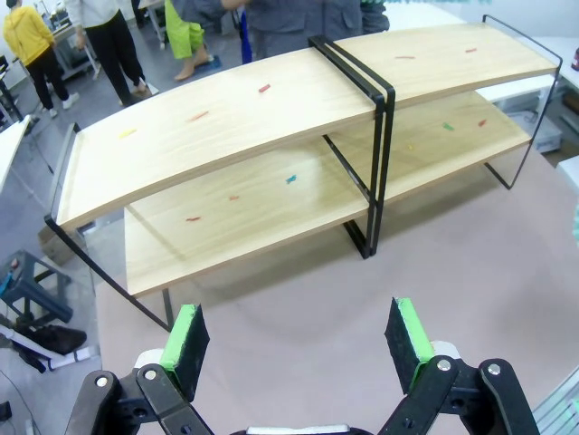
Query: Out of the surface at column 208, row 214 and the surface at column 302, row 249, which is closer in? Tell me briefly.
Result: The surface at column 208, row 214 is in front.
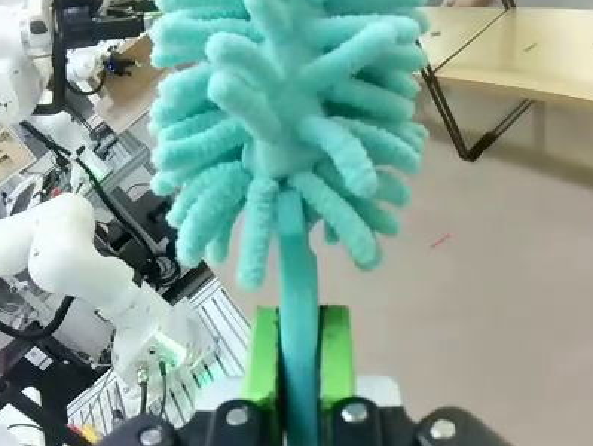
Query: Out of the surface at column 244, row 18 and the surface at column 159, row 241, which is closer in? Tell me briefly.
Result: The surface at column 244, row 18 is in front.
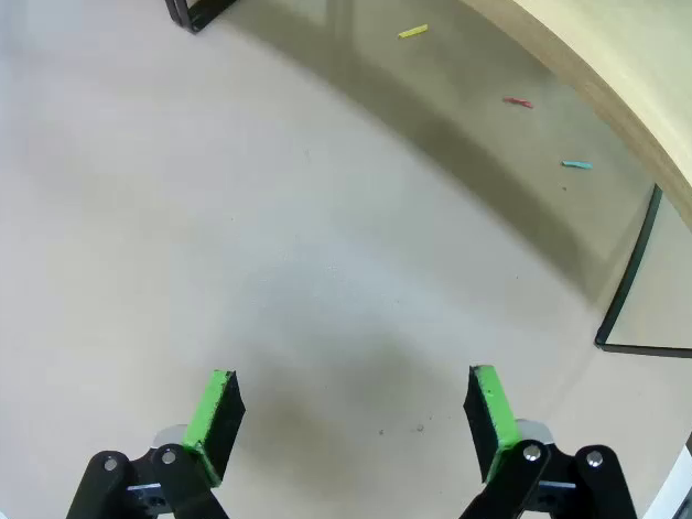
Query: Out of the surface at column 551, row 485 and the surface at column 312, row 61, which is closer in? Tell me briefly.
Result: The surface at column 551, row 485 is in front.
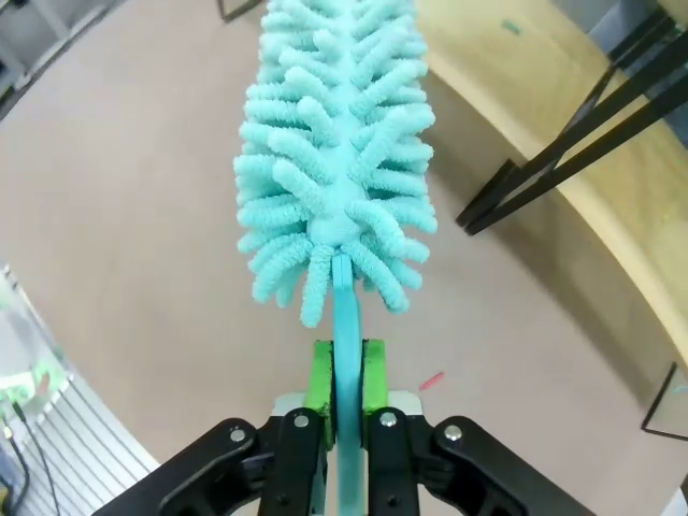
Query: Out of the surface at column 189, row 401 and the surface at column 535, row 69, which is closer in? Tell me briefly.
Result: The surface at column 535, row 69 is in front.
